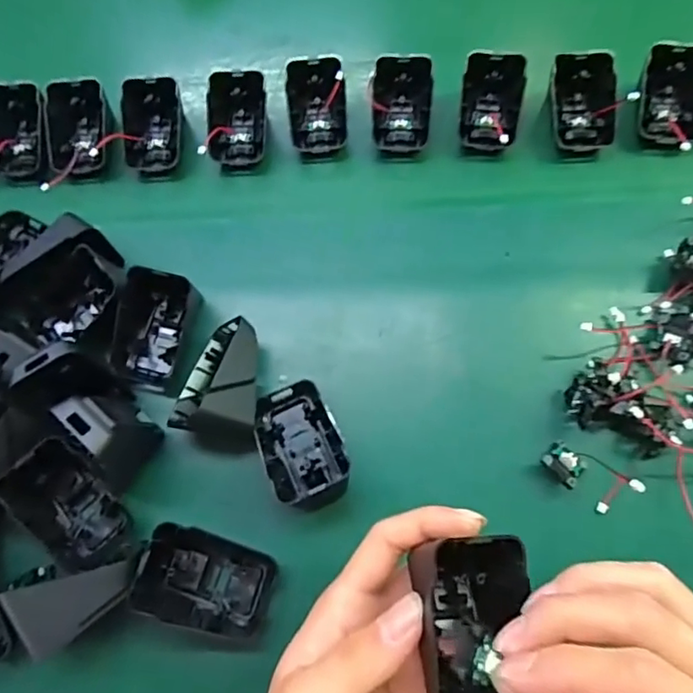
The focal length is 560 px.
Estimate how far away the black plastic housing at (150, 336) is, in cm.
34.8
